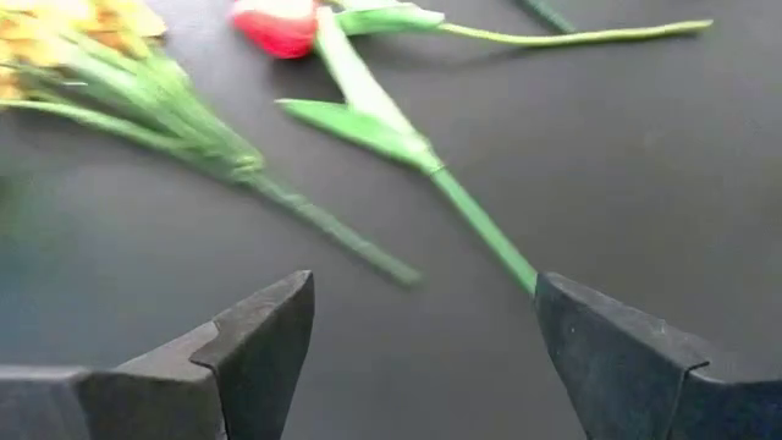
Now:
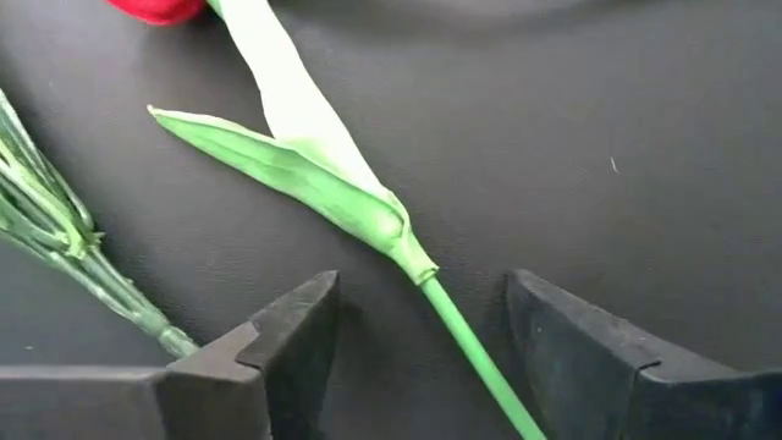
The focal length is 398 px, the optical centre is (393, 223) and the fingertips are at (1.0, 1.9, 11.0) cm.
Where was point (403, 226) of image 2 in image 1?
[425, 145]
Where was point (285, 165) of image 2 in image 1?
[357, 124]
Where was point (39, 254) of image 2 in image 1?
[224, 171]
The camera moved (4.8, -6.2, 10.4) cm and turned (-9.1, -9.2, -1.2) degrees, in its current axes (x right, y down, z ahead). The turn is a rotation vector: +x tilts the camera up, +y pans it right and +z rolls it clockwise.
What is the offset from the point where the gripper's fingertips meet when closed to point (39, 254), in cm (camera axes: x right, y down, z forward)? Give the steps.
Match in image 1: (224, 171)
Lens distortion: small
With the camera's turn undone = (224, 171) rotated by (9.1, 9.2, 1.2) degrees = (293, 106)
Shift in x = 293 − 39 = 254 px
Pixels from centre = 293 − 393 = -100 px
Depth = (focal length × move right − pixels from centre × move ahead) / shift = (398 × 4.8 − (-100) × 10.4) / 254 = (1910.4 − (-1040)) / 254 = 2950.4 / 254 = 11.6 cm
Right of the camera ≈ -10.5 cm
Down from the camera ≈ 0.9 cm
From the fingertips = (right, down, depth) − fingertips = (-10.5, 0.9, 11.6) − (1.0, 1.9, 11.0) = (-11.5, -1.0, 0.6) cm
Between the fingers? no
